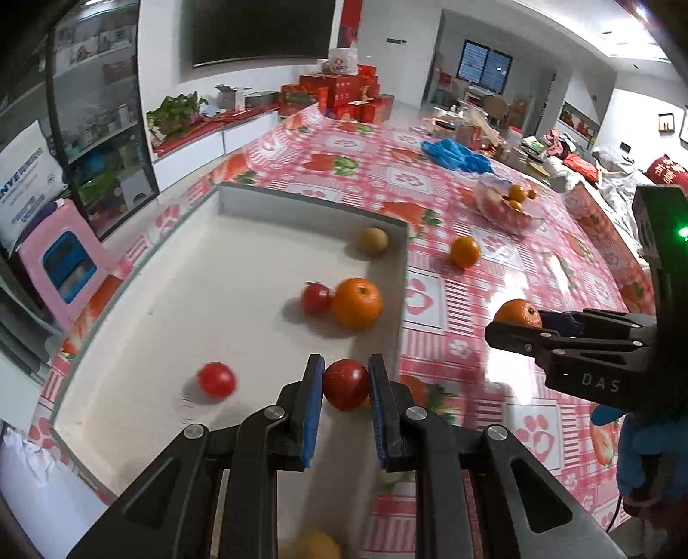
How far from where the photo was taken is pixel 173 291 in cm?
19.5

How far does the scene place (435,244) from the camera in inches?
11.32

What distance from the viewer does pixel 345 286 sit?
18.5 centimetres

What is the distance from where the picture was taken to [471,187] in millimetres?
419

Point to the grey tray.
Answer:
[397, 280]

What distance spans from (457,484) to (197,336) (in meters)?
0.188

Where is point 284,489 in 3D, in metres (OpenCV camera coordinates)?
(-0.036, 0.113, 0.120)

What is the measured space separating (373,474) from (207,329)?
0.505 feet

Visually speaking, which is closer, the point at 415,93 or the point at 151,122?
the point at 151,122

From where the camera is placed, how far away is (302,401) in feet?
0.268

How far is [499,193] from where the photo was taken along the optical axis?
1.210 feet

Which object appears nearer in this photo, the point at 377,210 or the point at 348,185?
the point at 377,210

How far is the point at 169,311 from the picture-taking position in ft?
0.599

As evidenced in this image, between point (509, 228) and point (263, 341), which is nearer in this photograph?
point (263, 341)

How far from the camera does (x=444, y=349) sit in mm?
201

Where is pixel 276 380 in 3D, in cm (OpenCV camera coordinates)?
(-4.6, 5.7, 16.5)

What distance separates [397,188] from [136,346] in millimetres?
368

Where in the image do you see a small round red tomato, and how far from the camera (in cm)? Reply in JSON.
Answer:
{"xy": [345, 383], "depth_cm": 10.6}

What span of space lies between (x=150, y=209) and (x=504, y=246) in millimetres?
1539
